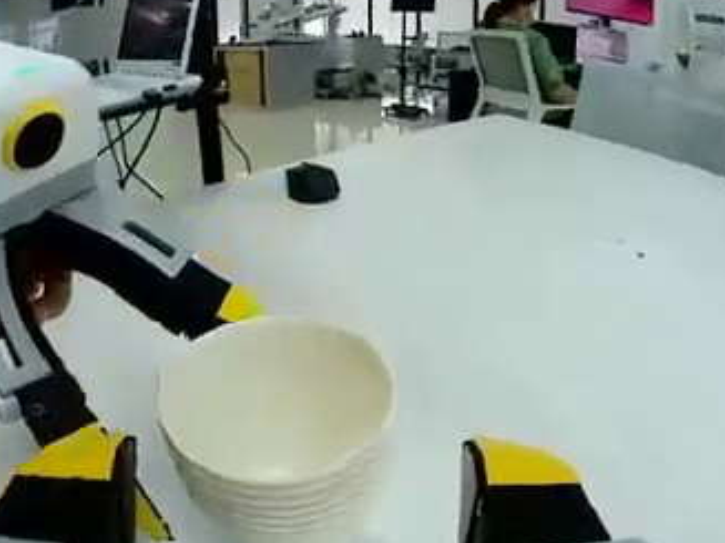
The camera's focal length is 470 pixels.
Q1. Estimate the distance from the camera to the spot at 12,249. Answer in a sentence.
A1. The spot at 12,249 appears at a camera distance of 14.8 centimeters.

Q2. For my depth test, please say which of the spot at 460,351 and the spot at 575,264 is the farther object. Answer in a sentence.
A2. Measured from the camera, the farther of the spot at 460,351 and the spot at 575,264 is the spot at 575,264.

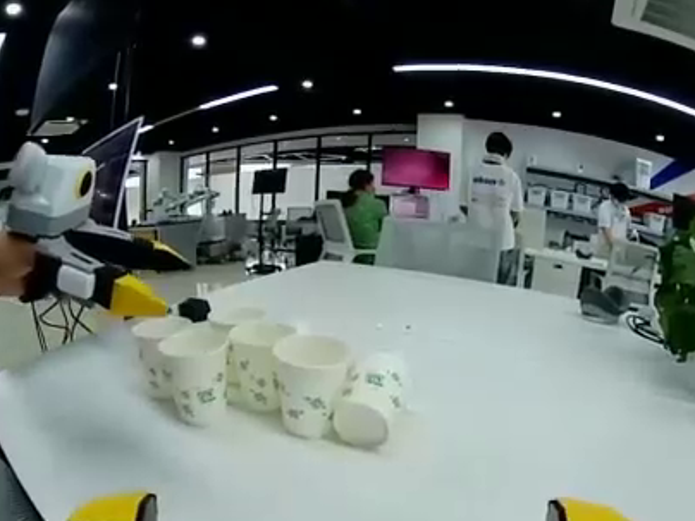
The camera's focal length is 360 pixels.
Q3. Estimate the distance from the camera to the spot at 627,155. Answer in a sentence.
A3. The spot at 627,155 appears at a camera distance of 392.1 centimeters.

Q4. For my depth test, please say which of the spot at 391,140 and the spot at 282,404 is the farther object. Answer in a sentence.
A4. Measured from the camera, the farther of the spot at 391,140 and the spot at 282,404 is the spot at 391,140.

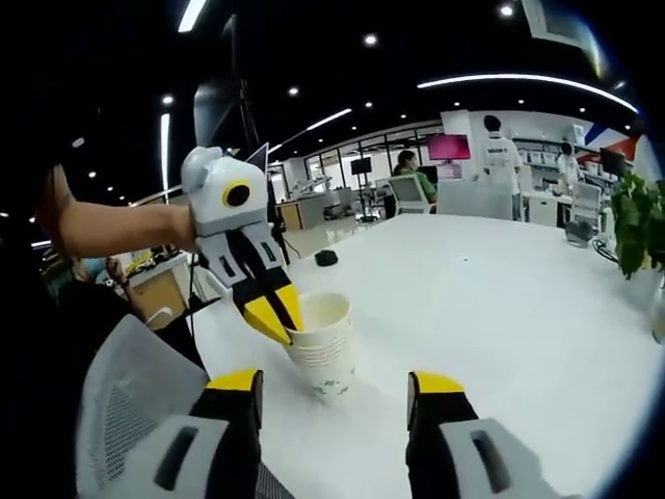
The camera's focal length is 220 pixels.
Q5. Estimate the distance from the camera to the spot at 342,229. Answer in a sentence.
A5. The spot at 342,229 appears at a camera distance of 451.0 centimeters.

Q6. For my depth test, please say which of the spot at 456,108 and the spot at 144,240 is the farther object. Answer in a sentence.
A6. Measured from the camera, the farther of the spot at 456,108 and the spot at 144,240 is the spot at 456,108.

